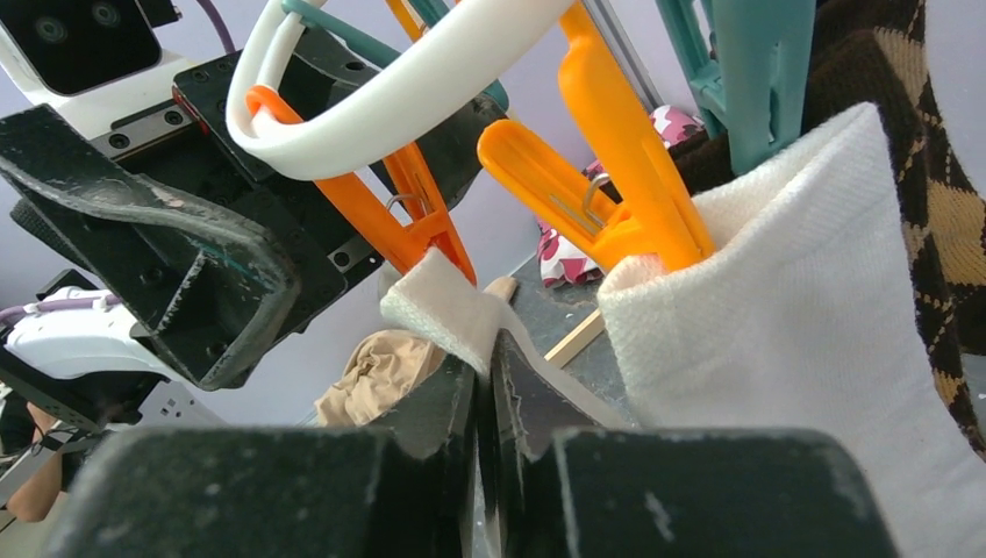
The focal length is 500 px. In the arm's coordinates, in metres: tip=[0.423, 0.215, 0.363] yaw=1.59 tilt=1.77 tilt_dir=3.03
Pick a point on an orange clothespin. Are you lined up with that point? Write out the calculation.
Orange clothespin: pixel (401, 241)
Where the gripper would land if it went straight down: below the image
Error right in the image ≈ -0.006 m
Error up in the image ≈ 0.013 m
Image right, in the arm's axes = (cos(yaw), sin(yaw)) = (cos(1.59), sin(1.59)) = (-0.019, 1.000)
Image up, in the arm's axes = (-sin(yaw), cos(yaw)) = (-1.000, -0.019)
Move = error right × image right + error up × image up = -0.006 × (-0.019, 1.000) + 0.013 × (-1.000, -0.019) = (-0.013, -0.006) m
Target = tip + move = (0.423, 0.215) + (-0.013, -0.006) = (0.410, 0.209) m
Length of the move = √((-0.013)² + (-0.006)²) = 0.014 m
Lined up (within 0.02 m)? 0.014 < 0.02, so yes
